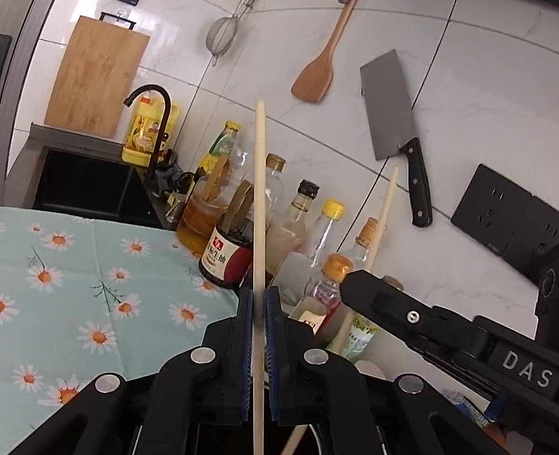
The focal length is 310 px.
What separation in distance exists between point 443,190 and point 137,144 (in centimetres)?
90.0

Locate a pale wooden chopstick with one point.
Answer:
[259,196]

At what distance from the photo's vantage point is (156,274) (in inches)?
19.79

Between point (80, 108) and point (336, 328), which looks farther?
point (80, 108)

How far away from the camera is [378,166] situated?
457mm

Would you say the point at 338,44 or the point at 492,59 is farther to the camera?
the point at 338,44

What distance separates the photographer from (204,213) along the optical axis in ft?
1.99

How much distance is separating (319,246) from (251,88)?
0.49 metres

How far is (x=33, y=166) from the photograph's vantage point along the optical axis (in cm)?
58.0

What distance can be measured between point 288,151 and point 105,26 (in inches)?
27.99

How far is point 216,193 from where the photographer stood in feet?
2.01

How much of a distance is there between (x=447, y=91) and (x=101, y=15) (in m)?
0.95

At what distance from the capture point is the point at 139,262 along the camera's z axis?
0.51 m

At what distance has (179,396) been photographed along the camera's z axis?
6.3 cm

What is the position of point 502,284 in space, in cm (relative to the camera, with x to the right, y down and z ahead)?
(27.7, 7.2, 30.2)

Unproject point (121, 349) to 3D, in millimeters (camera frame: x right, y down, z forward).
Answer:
(-197, 156, 328)

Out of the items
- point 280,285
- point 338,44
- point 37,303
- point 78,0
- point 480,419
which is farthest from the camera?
point 78,0

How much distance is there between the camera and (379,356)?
0.41 meters
